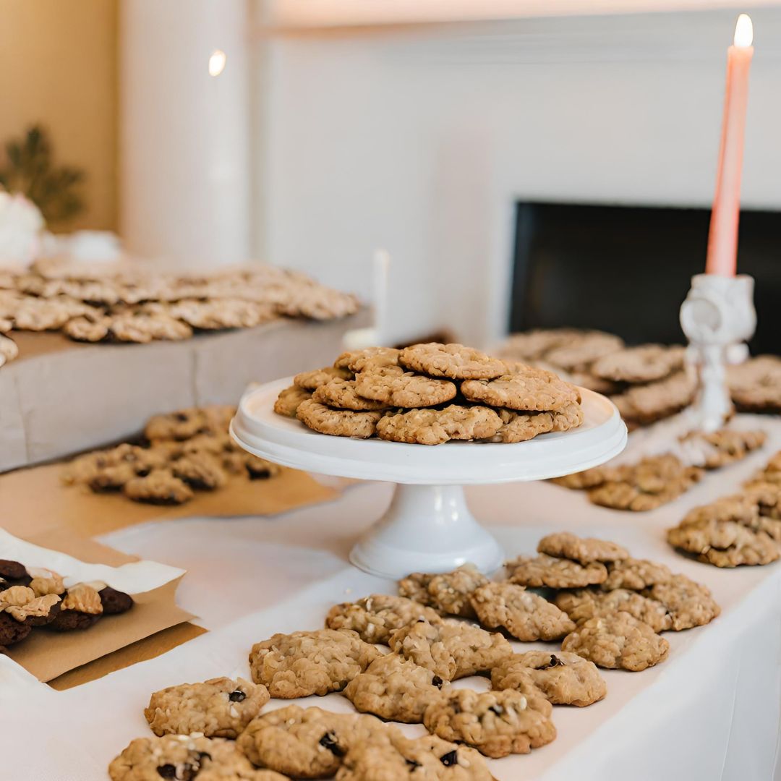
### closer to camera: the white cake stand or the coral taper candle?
The white cake stand.

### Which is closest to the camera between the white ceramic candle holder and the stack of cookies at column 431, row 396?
The stack of cookies is closer.

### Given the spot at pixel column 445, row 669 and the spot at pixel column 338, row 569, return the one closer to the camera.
The spot at pixel column 445, row 669.

